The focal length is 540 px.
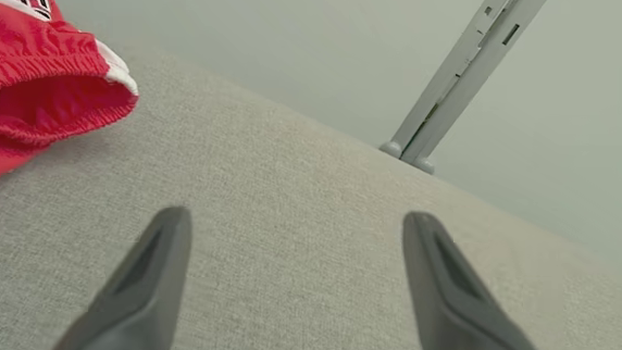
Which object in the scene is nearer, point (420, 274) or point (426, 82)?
point (420, 274)

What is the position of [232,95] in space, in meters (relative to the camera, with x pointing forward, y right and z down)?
(0.470, -0.070, -0.071)

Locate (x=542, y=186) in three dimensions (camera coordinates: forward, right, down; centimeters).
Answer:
(98.0, 41.5, 2.1)

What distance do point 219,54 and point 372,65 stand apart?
24.6 centimetres

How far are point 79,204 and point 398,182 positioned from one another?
293 mm

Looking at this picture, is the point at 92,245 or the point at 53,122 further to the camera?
the point at 53,122

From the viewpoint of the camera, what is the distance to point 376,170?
48.1 centimetres

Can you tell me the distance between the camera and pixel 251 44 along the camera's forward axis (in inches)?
33.22

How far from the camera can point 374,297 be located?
12.87 inches

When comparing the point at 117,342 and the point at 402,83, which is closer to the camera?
the point at 117,342

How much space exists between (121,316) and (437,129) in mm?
893

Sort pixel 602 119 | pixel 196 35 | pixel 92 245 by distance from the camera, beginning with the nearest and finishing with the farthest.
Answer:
pixel 92 245 < pixel 196 35 < pixel 602 119

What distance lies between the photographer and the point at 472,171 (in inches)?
38.19

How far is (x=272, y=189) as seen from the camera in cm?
36.6

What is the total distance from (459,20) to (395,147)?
230 mm

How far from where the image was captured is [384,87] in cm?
88.5

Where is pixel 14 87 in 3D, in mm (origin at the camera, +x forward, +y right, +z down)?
(259, -149, -44)

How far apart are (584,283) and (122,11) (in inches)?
28.36

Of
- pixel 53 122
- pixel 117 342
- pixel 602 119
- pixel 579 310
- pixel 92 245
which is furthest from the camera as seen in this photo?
pixel 602 119

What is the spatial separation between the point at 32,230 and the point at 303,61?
0.661 m

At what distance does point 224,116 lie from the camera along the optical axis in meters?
0.426

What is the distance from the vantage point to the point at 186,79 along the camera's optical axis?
450 millimetres

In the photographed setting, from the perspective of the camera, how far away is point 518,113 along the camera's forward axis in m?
0.912
